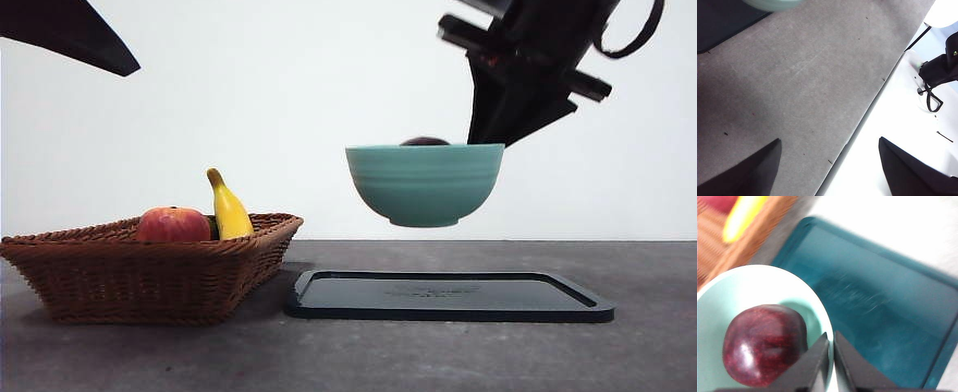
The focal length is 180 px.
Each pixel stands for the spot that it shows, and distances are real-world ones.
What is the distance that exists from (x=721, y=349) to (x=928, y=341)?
8.60 inches

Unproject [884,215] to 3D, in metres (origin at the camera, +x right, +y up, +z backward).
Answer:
(0.079, 0.115, -0.273)

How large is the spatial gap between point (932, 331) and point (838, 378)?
0.543 feet

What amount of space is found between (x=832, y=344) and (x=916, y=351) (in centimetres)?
15.7

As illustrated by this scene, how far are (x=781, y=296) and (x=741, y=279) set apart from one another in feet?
0.107

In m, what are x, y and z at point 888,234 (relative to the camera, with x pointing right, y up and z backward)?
(0.083, 0.085, -0.265)

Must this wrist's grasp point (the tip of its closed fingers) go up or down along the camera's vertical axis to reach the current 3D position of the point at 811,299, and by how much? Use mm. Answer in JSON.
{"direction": "up", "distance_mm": 26}

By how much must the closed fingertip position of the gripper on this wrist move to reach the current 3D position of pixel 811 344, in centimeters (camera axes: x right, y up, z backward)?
(-1.7, -1.3, -2.9)

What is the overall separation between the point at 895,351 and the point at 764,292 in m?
0.168

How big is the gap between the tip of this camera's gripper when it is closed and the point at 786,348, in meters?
0.031

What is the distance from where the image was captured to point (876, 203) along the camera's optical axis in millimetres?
280

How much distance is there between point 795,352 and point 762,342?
24 millimetres

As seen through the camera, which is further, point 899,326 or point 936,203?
point 936,203

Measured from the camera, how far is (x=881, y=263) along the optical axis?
25.4cm

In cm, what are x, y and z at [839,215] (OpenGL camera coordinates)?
(1.4, 12.1, -28.6)

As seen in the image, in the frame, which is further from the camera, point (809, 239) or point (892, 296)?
point (809, 239)

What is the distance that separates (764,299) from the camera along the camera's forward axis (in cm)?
15.2

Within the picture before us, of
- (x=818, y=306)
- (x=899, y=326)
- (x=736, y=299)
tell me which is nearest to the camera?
(x=818, y=306)

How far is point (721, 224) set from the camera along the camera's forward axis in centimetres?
31.2

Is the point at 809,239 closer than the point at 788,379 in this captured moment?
No

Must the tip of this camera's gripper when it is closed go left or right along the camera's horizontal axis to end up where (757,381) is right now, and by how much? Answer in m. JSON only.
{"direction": "left", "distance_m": 0.047}

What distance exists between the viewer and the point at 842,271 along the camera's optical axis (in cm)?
26.2

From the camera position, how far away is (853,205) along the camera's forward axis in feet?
0.938

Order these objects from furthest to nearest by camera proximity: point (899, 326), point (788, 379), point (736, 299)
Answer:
point (899, 326) > point (736, 299) > point (788, 379)

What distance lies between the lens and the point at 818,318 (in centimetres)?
14.3

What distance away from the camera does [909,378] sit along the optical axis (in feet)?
0.703

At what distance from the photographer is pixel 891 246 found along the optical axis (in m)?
0.259
